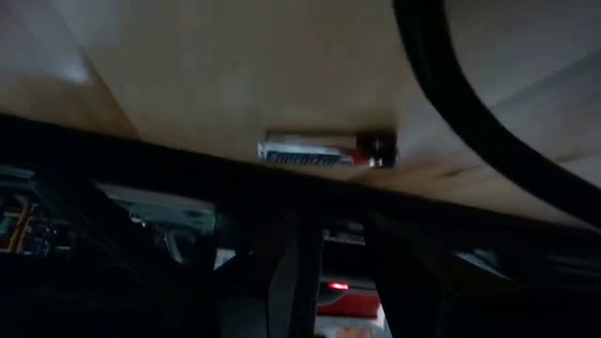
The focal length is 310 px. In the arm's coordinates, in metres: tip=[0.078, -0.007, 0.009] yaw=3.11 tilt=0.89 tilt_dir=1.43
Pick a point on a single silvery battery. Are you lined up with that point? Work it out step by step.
Single silvery battery: at (324, 150)
Where the gripper would land if it went straight down: (336, 160)
Gap right in the picture ≈ -0.006 m
Gap up in the picture ≈ 0.017 m
Picture right, in the arm's axes = (cos(yaw), sin(yaw)) = (cos(3.11), sin(3.11)) = (-1.000, 0.032)
Picture up, in the arm's axes = (-sin(yaw), cos(yaw)) = (-0.032, -1.000)
Move = gap right · picture right + gap up · picture up = -0.006 · (-1.000, 0.032) + 0.017 · (-0.032, -1.000) = (0.005, -0.017) m
Goal = tip + move = (0.078, -0.007) + (0.005, -0.017) = (0.083, -0.024) m
Distance to move = √(0.005² + (-0.017)²) = 0.018 m
Lined up (within 0.02 m)? 0.018 < 0.02, so yes
